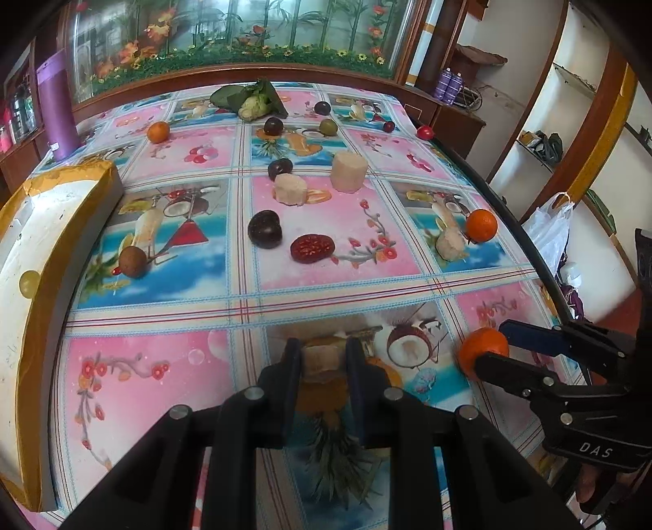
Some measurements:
Operator: What's the camera's distance to the red date at (x=312, y=248)? In centimeters, please. Round it.
Robot: It's roughly 16 cm from the lens.
Operator: Distance from camera: which is greater, the spot at (x=394, y=281) or the brown fruit at (x=131, y=261)?
Robot: The spot at (x=394, y=281) sits farther back.
Operator: What margin of depth does the dark plum at (x=265, y=228) have over the pale cream fruit chunk at (x=321, y=362)? In centimeters, please. Round it.
Robot: It's 5 cm deeper.
Operator: Identify whichever of the spot at (x=308, y=427) and the spot at (x=373, y=342) lies farther from the camera.
Robot: It's the spot at (x=373, y=342).
Operator: Is the spot at (x=161, y=175) nearer to the camera than the spot at (x=232, y=271), or the other way round?
Robot: The spot at (x=232, y=271) is nearer the lens.
Operator: What's the z-distance of the spot at (x=431, y=306) from the camera? In centimeters, please. Round it.
Robot: That's 17 cm.
